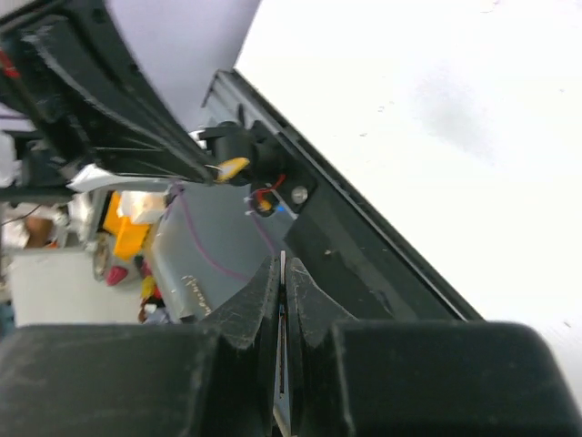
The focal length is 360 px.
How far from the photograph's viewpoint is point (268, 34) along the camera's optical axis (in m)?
0.653

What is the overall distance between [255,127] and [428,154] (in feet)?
1.124

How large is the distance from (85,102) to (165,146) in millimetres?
52

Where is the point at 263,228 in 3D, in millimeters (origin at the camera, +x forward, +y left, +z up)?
(666, 48, -20)

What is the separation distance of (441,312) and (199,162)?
13.50 inches

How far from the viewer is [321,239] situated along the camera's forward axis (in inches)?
22.01

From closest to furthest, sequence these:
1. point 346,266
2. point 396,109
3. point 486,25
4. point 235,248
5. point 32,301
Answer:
point 486,25
point 396,109
point 346,266
point 235,248
point 32,301

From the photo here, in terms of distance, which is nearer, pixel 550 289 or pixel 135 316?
pixel 550 289

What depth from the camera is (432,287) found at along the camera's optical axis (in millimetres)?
434

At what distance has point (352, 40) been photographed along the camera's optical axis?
0.517 metres

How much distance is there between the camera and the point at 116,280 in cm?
271.4

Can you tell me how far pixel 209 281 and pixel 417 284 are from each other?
49.5 cm

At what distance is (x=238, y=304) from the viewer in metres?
0.090

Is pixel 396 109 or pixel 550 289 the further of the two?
pixel 396 109

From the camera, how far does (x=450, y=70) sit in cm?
41.5

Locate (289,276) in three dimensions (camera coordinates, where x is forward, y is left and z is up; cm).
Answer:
(11.4, 0.0, -1.9)

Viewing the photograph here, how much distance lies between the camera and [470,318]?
1.322 feet
